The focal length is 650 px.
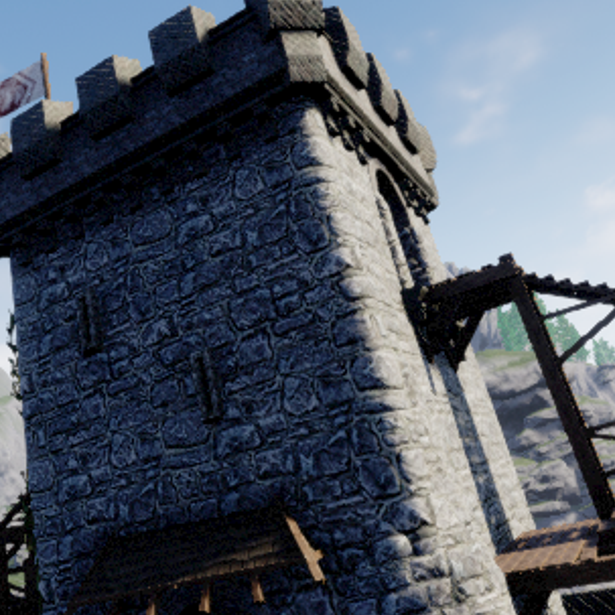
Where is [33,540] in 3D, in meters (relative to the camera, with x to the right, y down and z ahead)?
(-6.78, 5.66, 15.99)

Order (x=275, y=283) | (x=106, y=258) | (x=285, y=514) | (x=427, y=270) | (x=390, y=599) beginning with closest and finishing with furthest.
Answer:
(x=390, y=599) → (x=285, y=514) → (x=275, y=283) → (x=106, y=258) → (x=427, y=270)

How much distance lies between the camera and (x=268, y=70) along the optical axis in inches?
564

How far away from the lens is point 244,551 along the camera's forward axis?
12948 millimetres

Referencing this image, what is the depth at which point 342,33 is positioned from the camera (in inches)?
639

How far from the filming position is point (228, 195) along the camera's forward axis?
1488cm

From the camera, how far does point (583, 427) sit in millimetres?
16796

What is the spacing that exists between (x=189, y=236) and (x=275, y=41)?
4924mm

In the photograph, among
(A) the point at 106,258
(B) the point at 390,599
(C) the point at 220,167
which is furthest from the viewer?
(A) the point at 106,258

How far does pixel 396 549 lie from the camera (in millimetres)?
12116

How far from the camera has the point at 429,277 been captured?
19253 millimetres

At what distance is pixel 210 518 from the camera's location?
13.9 meters

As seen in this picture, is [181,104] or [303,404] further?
[181,104]

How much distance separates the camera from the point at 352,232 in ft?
45.4

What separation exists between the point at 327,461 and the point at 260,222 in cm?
527

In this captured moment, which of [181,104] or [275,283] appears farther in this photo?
[181,104]

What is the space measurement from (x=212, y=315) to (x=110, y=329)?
9.85 feet

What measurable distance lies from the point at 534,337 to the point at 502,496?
14.7ft

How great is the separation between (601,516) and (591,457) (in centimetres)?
119

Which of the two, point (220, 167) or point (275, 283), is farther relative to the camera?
point (220, 167)

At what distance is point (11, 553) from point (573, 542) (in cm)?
1784

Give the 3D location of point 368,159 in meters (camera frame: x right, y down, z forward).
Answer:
(1.63, -4.17, 17.87)

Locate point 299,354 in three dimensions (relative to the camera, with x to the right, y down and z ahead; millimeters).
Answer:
(-217, 895, 13541)
